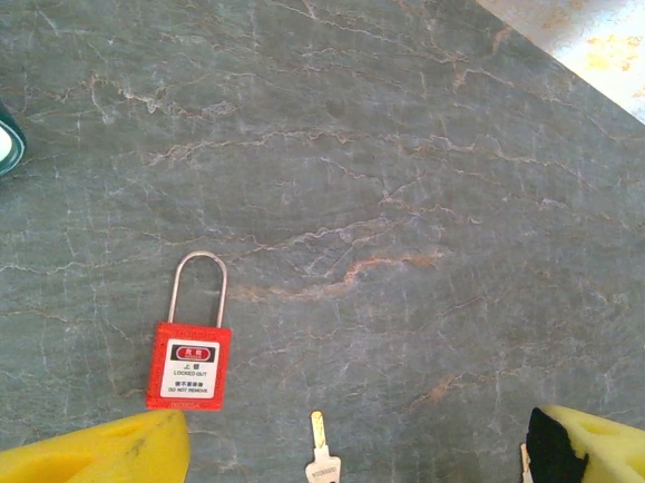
> how far is the key at [323, 472] off the gripper line vertically in the hand cam
Down 17.0 cm
> Is the key at [323, 472] to the gripper's left or to its right?
Left
> Right or left: which way to slide the gripper toward the red padlock at [189, 366]?
Left
> how far do I still have to push forward to be even with the red padlock at [189, 366]
11.7 cm
> distance from camera to the key at [323, 472]?
28.2 cm
